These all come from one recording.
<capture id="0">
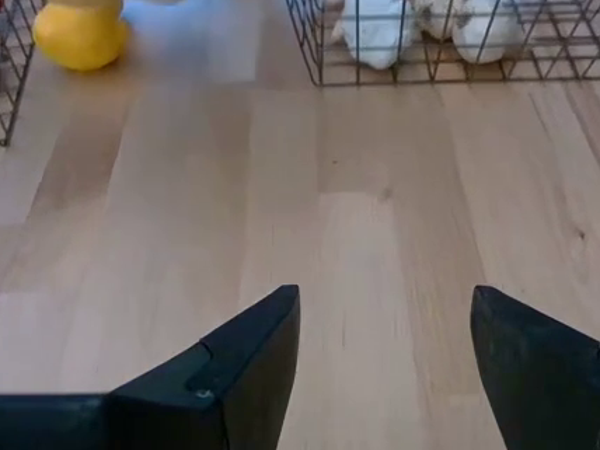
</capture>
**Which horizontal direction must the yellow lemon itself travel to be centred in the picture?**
right

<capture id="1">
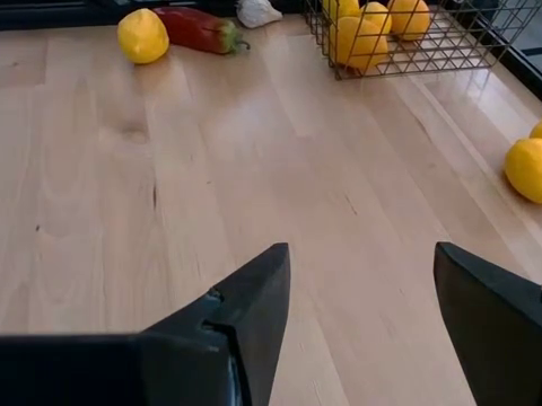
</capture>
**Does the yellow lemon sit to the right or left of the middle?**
left

